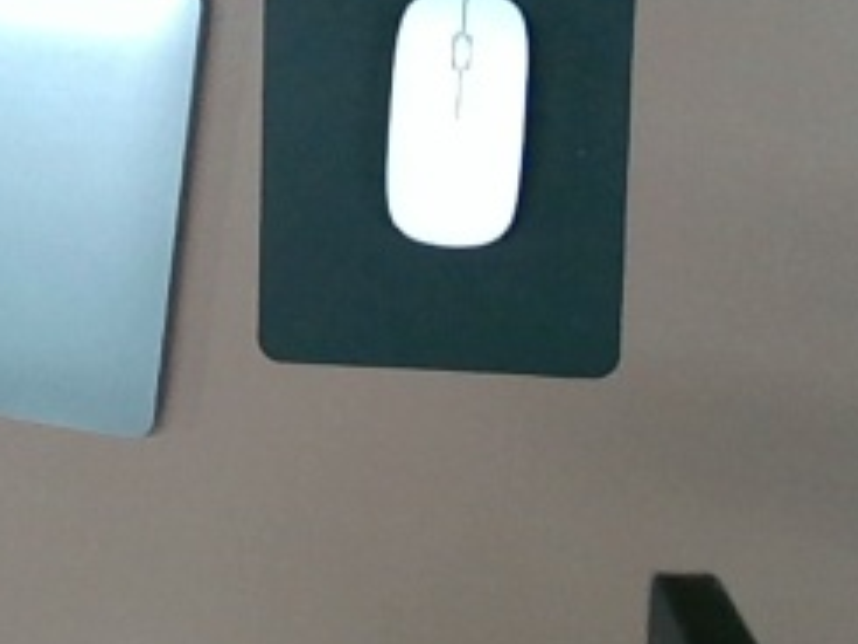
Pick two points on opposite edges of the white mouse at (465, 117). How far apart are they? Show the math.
True size: about 5.8 cm
Edge pixels: (389, 112), (522, 122)
Size in pixels = sqrt((522 - 389)^2 + (122 - 112)^2) = 133 px
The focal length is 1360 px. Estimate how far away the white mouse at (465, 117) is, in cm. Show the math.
Depth = focal length * true size / size in pixels = 1360 * 5.8 / 133 = 59.3 cm
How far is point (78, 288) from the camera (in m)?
0.629
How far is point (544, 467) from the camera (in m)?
0.620
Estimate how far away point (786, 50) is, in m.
0.593
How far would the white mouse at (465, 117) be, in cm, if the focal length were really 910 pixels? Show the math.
Depth = focal length * true size / size in pixels = 910 * 5.8 / 133 = 39.7 cm
